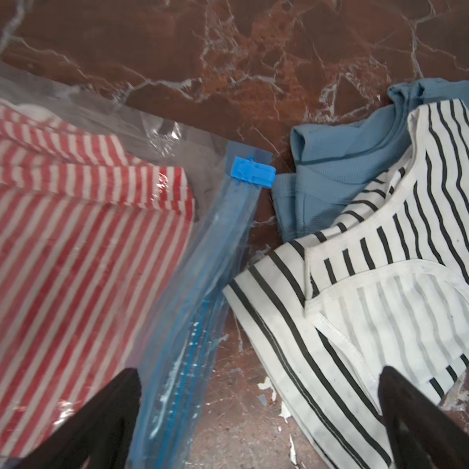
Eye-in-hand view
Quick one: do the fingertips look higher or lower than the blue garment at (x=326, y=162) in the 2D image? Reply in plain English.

In the 2D image, the fingertips appear lower than the blue garment at (x=326, y=162).

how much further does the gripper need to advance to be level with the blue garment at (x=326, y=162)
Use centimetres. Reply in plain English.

I'd say 16.4 cm.

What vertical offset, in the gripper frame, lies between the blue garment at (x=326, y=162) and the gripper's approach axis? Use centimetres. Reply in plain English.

Shift 3.7 cm up to line up.

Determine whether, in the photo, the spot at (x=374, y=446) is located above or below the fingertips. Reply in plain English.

The spot at (x=374, y=446) appears below the fingertips in the photo.

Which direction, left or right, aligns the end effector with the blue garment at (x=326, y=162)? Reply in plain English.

The blue garment at (x=326, y=162)? right.

